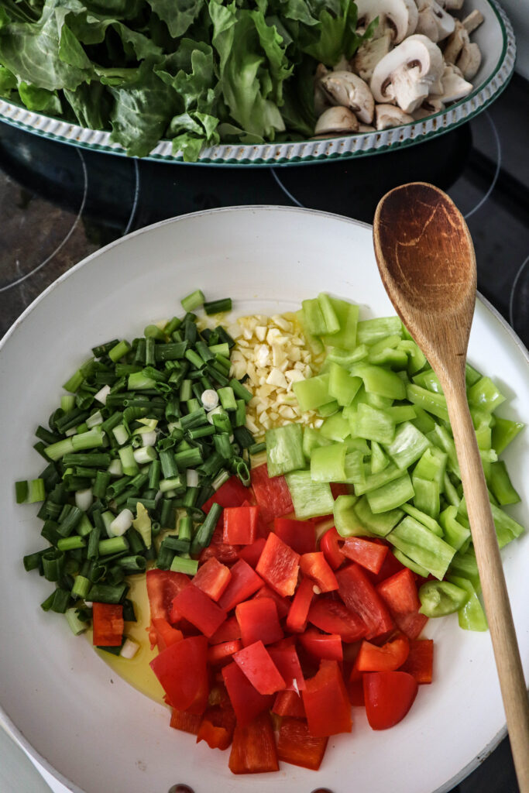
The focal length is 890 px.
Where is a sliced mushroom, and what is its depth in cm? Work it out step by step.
Position in the image: (408, 73)
Edges: (382, 101), (436, 44)
Span in pixels = √((436 - 382)² + (101 - 44)²) = 79 px
Physical span ≈ 4.4 cm
Depth = focal length × physical span / span in pixels = 890 × 4.4 / 79 = 49.6 cm
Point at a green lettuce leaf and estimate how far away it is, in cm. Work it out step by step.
Position in the image: (141, 111)
Edges: (130, 155), (152, 64)
Span in pixels = √((152 - 130)² + (155 - 64)²) = 94 px
Physical span ≈ 5.1 cm
Depth = focal length × physical span / span in pixels = 890 × 5.1 / 94 = 48.3 cm
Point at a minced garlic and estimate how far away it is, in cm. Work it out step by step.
Position in the image: (272, 369)
Edges: (264, 316), (279, 425)
Span in pixels = √((279 - 264)² + (425 - 316)²) = 110 px
Physical span ≈ 6.5 cm
Depth = focal length × physical span / span in pixels = 890 × 6.5 / 110 = 52.6 cm
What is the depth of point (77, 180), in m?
0.564
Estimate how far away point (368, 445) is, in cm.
49.7
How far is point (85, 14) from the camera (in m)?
0.462
